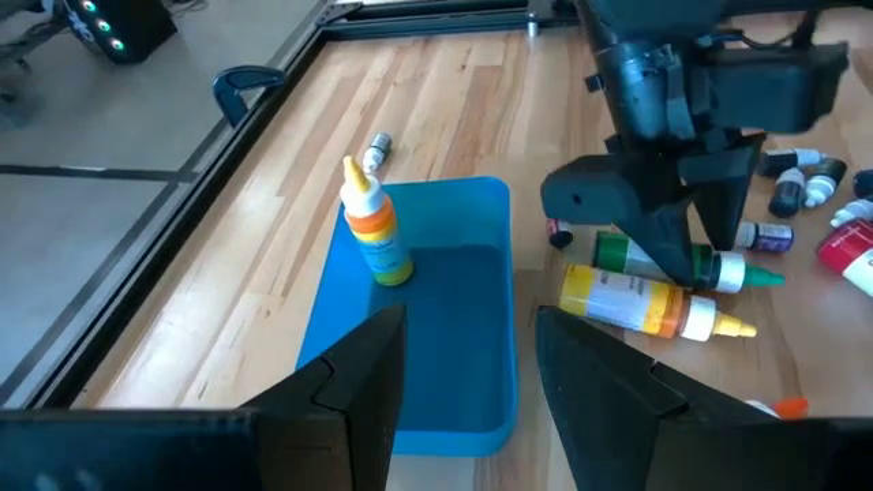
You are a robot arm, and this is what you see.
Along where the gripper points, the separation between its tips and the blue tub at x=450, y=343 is 17.9 cm.
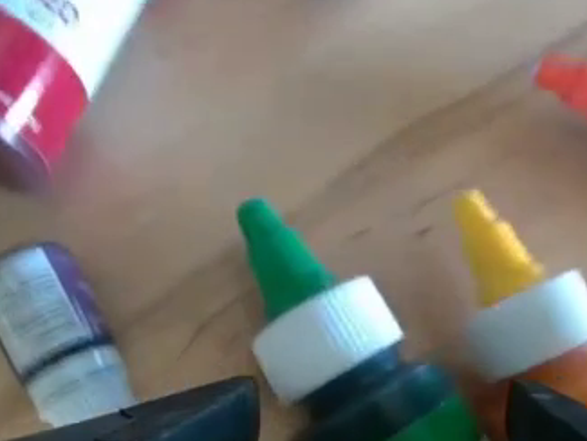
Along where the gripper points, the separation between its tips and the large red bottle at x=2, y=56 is 1.6 cm.
